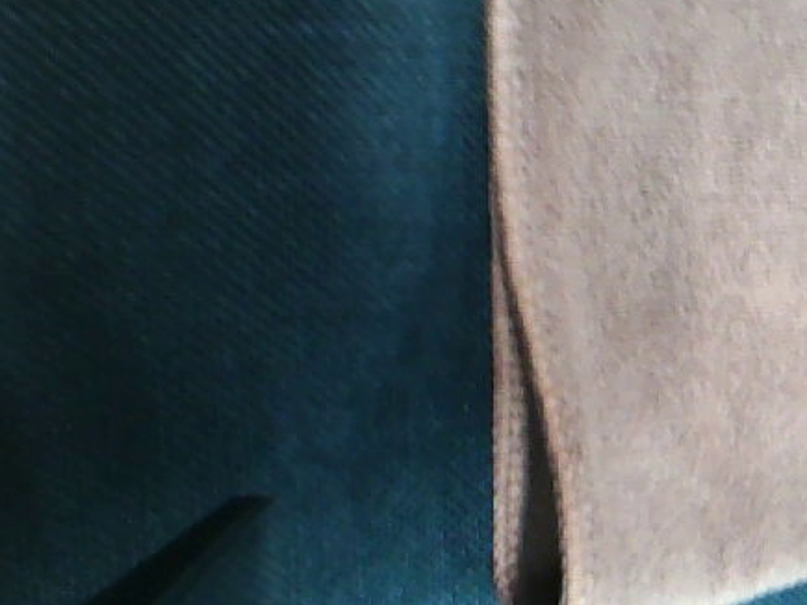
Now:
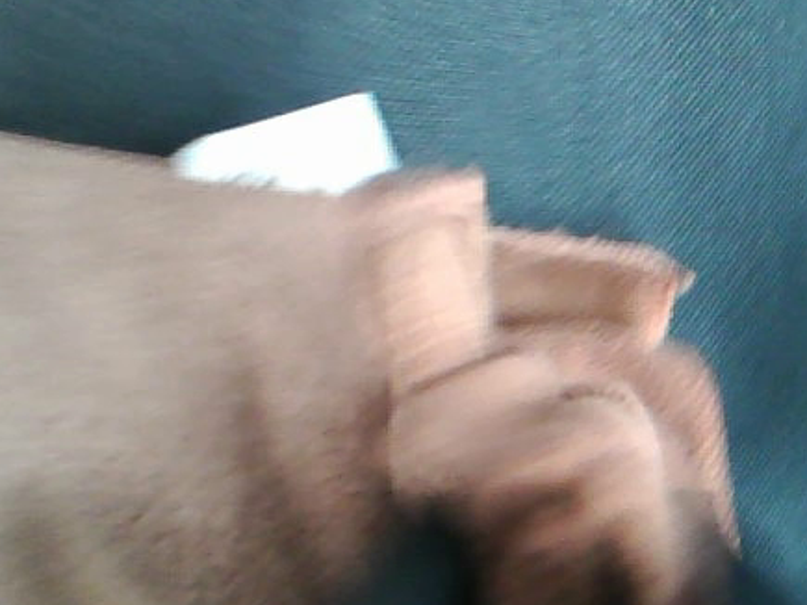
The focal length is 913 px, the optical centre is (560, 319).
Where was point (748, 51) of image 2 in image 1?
out of view
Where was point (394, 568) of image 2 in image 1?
on the gripper
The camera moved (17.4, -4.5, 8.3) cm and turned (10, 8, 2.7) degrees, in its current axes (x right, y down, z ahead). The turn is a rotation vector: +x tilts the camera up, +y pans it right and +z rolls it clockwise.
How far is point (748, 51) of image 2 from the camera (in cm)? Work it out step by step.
Same point in image 1: out of view, so can't triangulate
Depth ≈ 24.6 cm
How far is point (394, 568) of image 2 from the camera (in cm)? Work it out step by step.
Same point in image 1: it moves with the camera, so can't triangulate
Depth ≈ 9.7 cm
